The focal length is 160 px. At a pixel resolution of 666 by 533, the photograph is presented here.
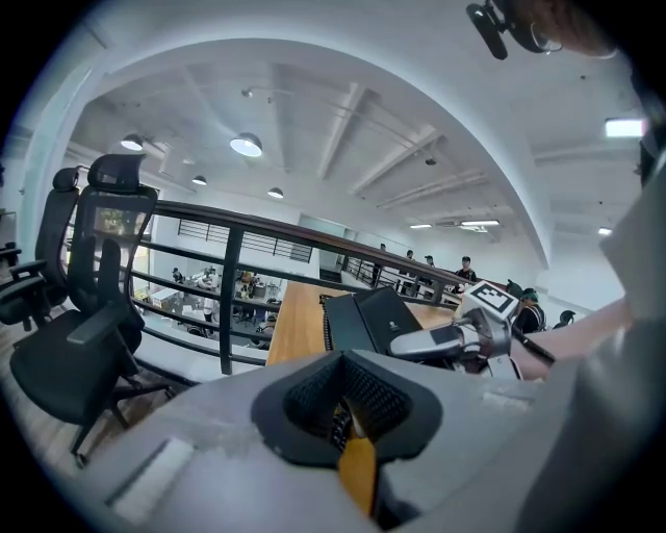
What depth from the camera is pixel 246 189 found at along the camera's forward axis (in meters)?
5.643

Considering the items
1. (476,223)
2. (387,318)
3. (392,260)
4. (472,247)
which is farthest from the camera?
(472,247)

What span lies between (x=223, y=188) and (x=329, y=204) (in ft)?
15.142

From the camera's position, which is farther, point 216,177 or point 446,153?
point 216,177

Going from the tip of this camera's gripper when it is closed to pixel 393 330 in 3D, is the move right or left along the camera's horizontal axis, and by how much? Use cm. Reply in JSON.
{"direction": "right", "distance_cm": 6.9}

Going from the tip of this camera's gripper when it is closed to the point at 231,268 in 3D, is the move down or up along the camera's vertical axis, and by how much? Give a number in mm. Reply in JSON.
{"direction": "up", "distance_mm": 59}

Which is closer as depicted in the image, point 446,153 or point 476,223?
point 446,153

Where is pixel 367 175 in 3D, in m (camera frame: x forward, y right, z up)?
(4.949, 1.151, 3.273)

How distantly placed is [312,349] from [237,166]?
744.8cm

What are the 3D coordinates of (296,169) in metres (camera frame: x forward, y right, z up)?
(5.417, -1.501, 3.888)

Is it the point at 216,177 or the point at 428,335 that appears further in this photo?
the point at 216,177

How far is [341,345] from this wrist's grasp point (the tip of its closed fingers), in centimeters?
8.7

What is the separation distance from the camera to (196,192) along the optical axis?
5029 mm

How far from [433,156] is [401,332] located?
3.677 metres

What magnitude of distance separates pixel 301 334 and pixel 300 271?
18.772 feet

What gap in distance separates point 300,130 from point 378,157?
89.86 inches

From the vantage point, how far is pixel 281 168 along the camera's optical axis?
207.06 inches

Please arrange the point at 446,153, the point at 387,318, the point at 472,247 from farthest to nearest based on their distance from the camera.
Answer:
the point at 472,247, the point at 446,153, the point at 387,318

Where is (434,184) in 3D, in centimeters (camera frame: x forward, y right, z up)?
(395.1, 300.3, 255.1)

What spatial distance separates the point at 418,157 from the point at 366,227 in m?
3.781

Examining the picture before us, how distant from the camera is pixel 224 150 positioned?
4035 millimetres

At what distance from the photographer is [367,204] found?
6.710 metres

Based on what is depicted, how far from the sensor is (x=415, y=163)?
3484 millimetres

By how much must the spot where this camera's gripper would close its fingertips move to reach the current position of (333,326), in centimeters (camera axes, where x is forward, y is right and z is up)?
(9.9, -1.0, -2.5)

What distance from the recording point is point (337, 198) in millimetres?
6393

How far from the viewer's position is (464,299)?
17.1 cm

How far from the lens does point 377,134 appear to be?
2.993 m
